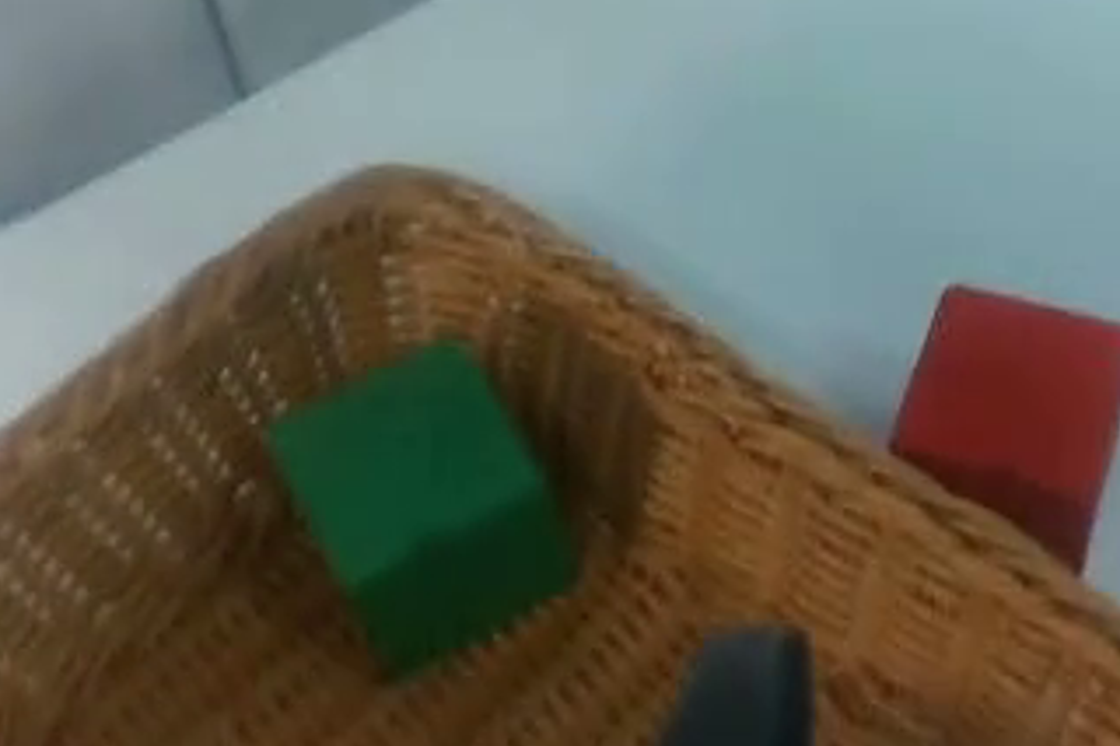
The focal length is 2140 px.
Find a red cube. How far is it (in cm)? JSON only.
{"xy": [1013, 408], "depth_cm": 49.5}
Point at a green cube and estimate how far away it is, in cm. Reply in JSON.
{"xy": [428, 506], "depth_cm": 46.8}
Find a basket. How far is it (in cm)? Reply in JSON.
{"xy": [1111, 709], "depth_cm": 44.2}
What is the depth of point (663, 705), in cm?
49.1
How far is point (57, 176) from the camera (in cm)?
64.5
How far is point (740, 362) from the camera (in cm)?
48.9
